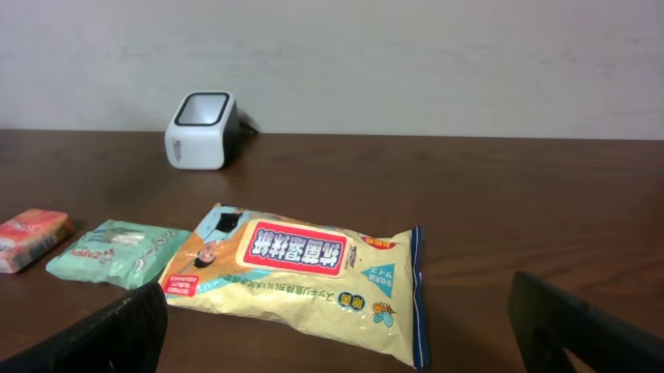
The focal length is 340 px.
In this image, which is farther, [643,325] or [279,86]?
[279,86]

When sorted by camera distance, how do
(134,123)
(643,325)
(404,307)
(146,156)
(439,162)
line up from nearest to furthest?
(404,307)
(643,325)
(439,162)
(146,156)
(134,123)

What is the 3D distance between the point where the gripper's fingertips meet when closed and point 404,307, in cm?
16.5

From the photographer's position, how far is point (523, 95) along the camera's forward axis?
21.14 inches

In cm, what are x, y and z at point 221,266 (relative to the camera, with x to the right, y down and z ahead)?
(-8.7, 6.6, 27.2)

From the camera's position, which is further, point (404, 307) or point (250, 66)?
point (250, 66)

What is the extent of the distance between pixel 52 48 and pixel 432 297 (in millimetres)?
706

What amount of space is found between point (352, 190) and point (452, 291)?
187 millimetres

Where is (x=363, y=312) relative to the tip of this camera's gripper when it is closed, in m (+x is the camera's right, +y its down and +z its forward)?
(0.025, 0.055, 0.141)

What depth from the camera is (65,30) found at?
55.0cm

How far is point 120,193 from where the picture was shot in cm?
45.3

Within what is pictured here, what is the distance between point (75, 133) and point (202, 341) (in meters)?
0.579

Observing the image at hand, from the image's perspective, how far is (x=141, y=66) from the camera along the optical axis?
56.9cm

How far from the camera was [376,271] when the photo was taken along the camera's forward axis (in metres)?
0.260

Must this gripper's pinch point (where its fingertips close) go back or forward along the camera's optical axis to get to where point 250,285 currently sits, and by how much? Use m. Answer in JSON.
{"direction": "forward", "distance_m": 0.162}

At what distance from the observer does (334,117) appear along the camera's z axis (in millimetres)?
586

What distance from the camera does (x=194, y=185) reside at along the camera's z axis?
0.465 m

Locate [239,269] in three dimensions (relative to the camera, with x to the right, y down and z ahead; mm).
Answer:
(-72, 68, 269)

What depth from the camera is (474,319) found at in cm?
27.2

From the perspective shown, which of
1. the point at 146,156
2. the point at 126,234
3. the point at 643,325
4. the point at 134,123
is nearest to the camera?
the point at 643,325

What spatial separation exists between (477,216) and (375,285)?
0.650 feet

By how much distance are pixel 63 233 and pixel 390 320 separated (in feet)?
1.184

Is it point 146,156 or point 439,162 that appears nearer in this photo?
point 439,162

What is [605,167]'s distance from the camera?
47.5 centimetres

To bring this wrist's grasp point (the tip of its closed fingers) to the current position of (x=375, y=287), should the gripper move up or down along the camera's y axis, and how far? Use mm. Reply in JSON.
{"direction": "down", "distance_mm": 41}

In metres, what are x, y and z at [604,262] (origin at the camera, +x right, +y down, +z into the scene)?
(0.264, 0.074, 0.319)

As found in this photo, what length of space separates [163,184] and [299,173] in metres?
0.190
